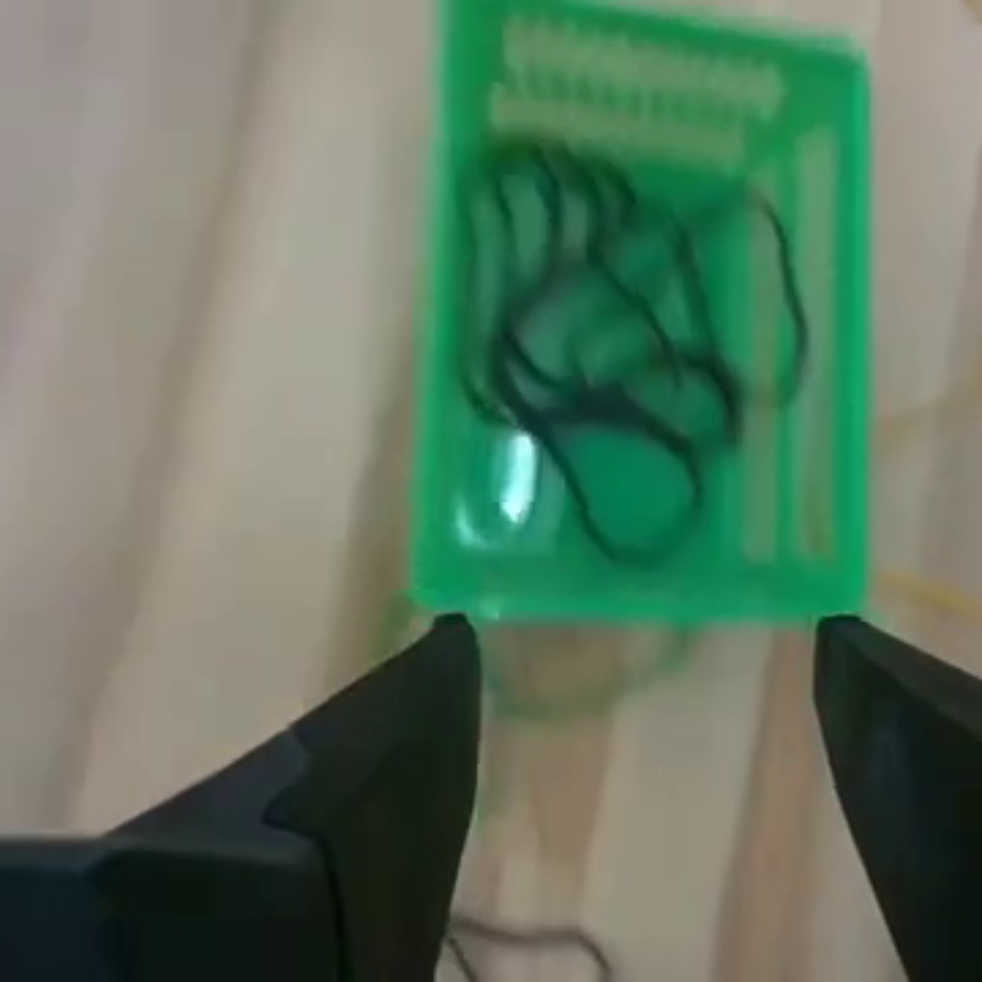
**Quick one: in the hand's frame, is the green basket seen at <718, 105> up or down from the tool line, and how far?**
3.0 in up

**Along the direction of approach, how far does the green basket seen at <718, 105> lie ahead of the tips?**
about 6.8 in

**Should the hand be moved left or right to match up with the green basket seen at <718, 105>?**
right

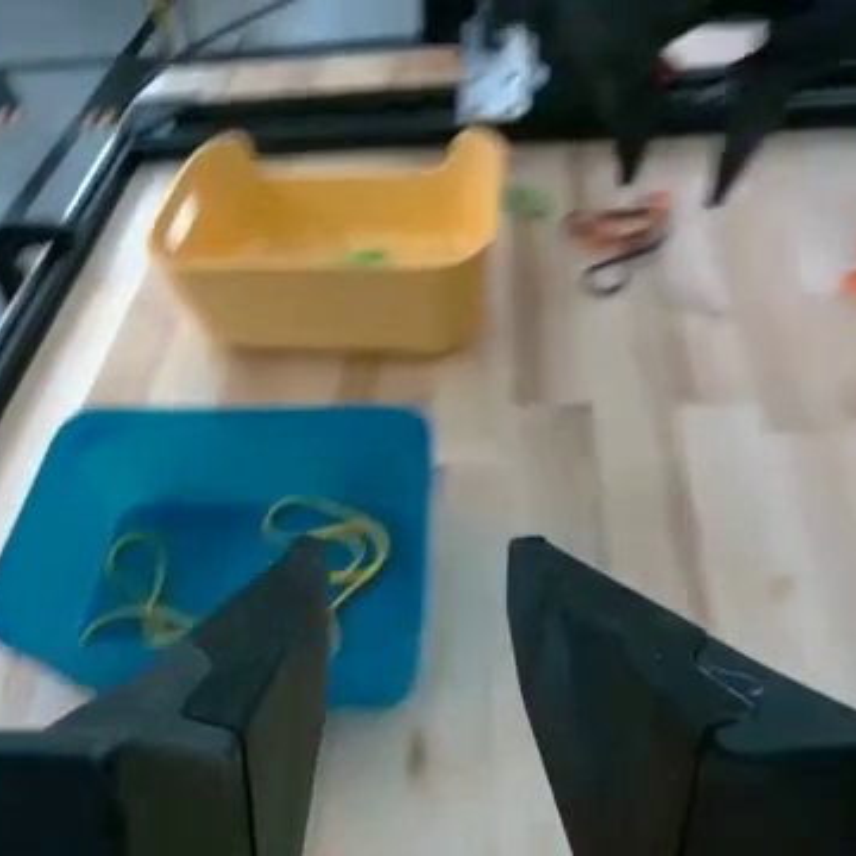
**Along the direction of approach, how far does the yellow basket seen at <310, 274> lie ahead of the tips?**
about 12.9 in

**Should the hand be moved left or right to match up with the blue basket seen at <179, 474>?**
left

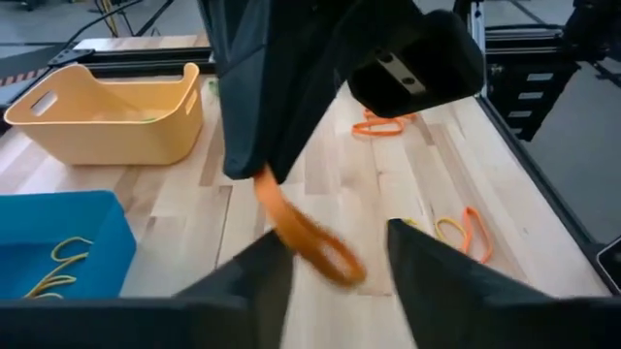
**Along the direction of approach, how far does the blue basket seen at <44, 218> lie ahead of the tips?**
about 6.9 in

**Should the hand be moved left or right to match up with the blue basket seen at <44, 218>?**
left

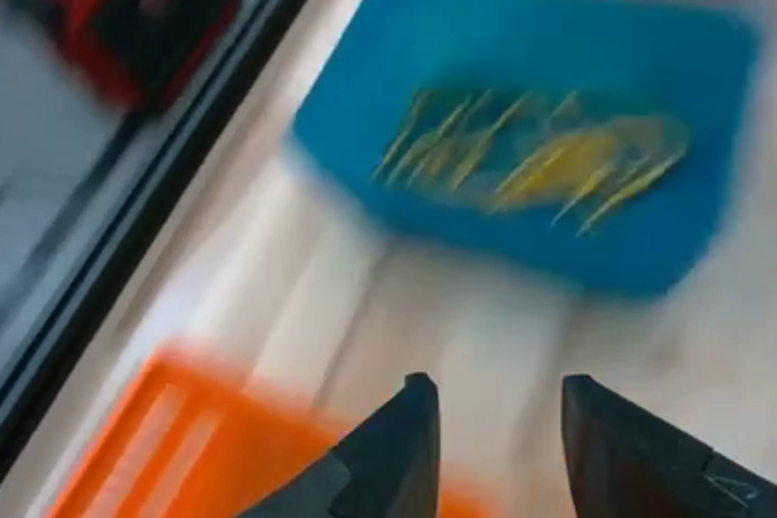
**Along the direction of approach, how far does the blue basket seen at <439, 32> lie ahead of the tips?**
about 10.1 in

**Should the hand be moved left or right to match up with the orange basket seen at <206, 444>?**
left

